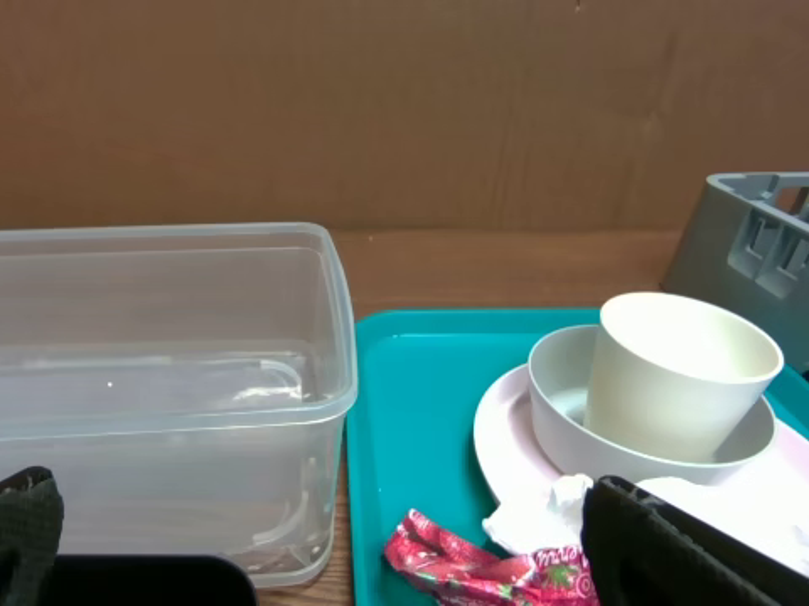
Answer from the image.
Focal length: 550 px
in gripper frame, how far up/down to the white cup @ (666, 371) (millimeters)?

60 millimeters down

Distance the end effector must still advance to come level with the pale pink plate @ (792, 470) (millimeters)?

About 152 millimeters

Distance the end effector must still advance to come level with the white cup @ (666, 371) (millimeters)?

About 133 millimeters

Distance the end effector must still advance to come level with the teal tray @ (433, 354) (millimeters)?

About 279 millimeters

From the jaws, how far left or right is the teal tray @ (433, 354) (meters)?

0.081 meters right

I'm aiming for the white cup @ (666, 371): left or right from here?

Right

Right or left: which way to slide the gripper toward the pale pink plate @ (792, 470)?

Right

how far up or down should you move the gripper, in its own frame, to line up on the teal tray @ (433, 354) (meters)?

0.140 meters down

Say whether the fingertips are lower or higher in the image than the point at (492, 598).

Higher

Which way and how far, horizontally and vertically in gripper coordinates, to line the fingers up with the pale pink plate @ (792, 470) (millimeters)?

252 millimeters right, 136 millimeters down

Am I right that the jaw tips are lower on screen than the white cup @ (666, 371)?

Yes

